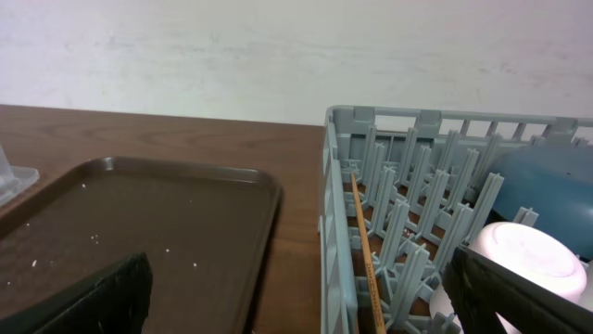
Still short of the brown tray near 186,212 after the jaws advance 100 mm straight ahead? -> yep
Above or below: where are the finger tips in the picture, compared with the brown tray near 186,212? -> below
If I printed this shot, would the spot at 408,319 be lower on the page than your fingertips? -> yep
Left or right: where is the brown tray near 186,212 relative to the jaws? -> left
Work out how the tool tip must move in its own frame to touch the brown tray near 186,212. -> 134 mm to the left; 136 mm down; 241 mm forward
